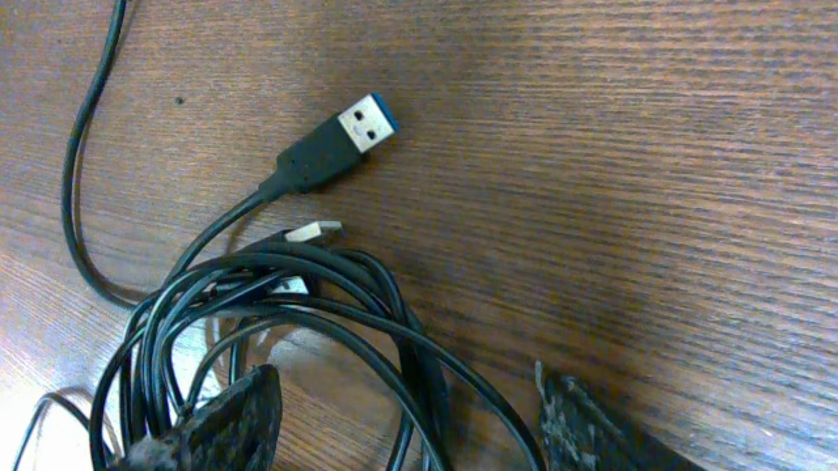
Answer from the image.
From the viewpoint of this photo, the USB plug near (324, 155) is 123 mm away.
